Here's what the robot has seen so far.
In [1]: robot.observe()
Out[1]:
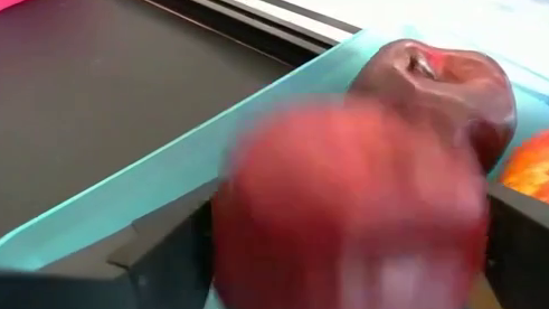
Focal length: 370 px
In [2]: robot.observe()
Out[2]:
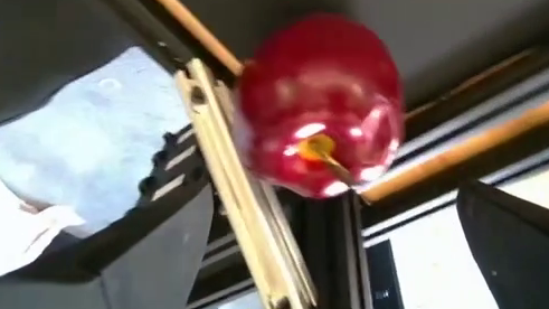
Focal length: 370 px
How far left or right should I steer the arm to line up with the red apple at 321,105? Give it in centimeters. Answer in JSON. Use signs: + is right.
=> {"right_cm": -0.6}
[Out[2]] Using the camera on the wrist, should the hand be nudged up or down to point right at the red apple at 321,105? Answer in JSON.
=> {"value": "up"}
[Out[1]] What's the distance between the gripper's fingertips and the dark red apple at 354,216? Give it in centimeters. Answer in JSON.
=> {"value_cm": 3.8}
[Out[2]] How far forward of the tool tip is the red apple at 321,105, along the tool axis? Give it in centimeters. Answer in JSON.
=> {"value_cm": 2.0}
